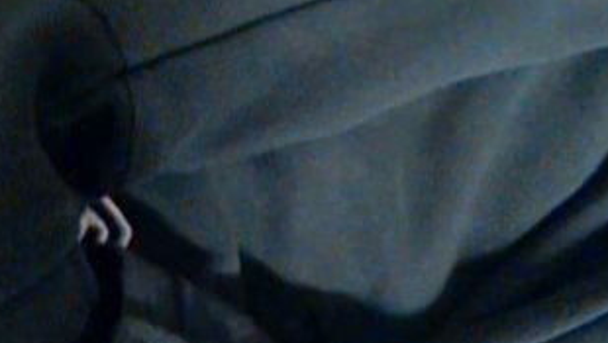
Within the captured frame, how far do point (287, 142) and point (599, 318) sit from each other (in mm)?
91

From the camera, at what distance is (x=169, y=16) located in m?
0.127

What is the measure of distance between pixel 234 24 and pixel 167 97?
0.021 meters

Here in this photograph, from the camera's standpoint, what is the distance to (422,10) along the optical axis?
0.495 feet

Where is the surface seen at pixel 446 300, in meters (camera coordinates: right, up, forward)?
(0.035, -0.033, 0.168)

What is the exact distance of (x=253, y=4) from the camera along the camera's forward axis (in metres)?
0.134

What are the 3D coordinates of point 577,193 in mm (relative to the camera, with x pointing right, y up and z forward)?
(71, -6, 180)

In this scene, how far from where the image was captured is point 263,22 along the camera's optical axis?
136mm

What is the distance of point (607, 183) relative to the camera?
0.181m

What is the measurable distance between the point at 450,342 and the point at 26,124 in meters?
0.108

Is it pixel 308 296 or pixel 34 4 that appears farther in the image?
pixel 308 296

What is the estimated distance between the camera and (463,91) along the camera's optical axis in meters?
0.159

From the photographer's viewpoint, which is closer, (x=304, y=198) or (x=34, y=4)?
(x=34, y=4)

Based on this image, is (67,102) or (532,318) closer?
(67,102)

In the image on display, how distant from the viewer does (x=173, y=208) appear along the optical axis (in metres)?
0.138

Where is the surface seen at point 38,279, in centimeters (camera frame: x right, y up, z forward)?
(-4.7, -1.9, 10.7)

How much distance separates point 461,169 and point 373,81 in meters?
0.034

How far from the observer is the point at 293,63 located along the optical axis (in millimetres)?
138

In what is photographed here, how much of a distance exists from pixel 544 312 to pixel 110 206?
0.351ft

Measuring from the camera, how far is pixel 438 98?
0.516 feet
